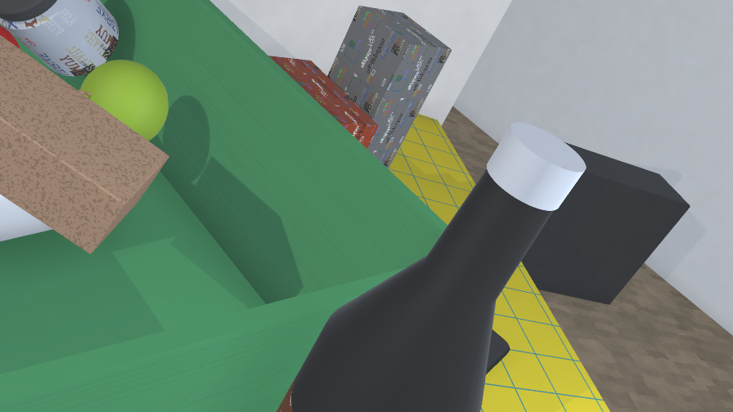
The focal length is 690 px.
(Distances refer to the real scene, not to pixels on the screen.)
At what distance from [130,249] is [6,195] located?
0.17 meters

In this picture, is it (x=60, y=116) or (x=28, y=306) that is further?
(x=28, y=306)

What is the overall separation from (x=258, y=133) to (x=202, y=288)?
0.13 metres

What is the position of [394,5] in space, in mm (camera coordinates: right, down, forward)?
(40, -283, 973)

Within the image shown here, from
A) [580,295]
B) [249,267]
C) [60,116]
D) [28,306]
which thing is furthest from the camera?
[580,295]

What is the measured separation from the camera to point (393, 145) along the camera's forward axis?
660 millimetres

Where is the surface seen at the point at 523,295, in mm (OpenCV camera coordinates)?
(175, 100, 773)

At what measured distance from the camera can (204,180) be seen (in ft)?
2.01

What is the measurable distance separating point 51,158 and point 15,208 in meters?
0.11

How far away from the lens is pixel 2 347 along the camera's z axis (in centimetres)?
43.5

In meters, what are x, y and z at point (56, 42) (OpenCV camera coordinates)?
(-0.275, -0.145, 0.613)

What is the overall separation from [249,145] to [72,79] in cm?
27.7

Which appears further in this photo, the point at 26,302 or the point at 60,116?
the point at 26,302

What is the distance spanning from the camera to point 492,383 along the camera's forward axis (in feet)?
2.04

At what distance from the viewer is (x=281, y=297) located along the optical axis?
559 mm

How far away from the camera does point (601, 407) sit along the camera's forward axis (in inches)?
26.19

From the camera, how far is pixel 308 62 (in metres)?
0.63

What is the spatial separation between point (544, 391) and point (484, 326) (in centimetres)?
41.8

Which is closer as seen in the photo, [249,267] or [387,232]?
[387,232]

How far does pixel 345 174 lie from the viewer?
49.7 cm

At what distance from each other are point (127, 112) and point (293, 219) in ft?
0.49

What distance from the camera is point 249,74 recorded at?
557 millimetres

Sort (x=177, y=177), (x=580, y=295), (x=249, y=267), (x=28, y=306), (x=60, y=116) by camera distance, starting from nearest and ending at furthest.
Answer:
(x=60, y=116), (x=28, y=306), (x=249, y=267), (x=177, y=177), (x=580, y=295)
